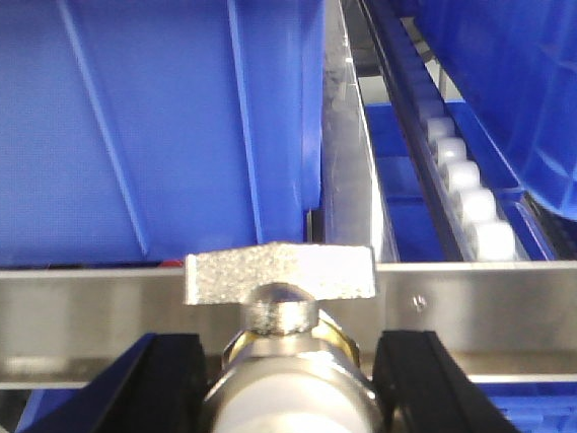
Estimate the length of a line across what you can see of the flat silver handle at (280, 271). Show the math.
True size: about 5.2 cm
Edges: (185, 276), (374, 268)
Size in the image = sqrt((374 - 185)^2 + (276 - 268)^2) = 189 px
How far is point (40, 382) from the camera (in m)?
0.295
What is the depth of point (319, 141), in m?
0.268
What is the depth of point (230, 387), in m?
0.100
